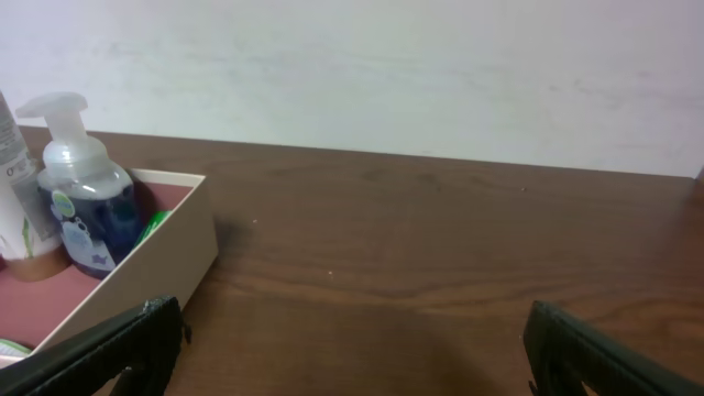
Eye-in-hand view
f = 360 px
- the container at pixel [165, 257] depth value (cm): 27
- the bottle depth value (cm): 27
- the bottle offset left or right of the gripper (cm): left: 20
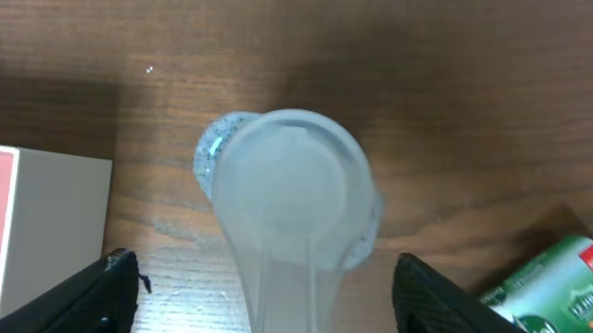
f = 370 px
- the green packet at pixel [555, 292] depth value (cm): 20
- the green packet at pixel [555, 292] offset left or right of the gripper (cm): right: 16
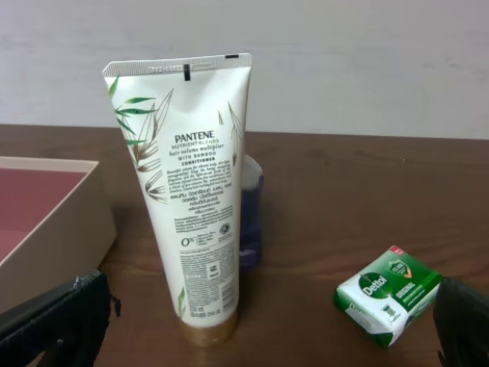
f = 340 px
- the Pantene tube depth value (cm): 19
- the Pantene tube offset left or right of the gripper (cm): left: 5
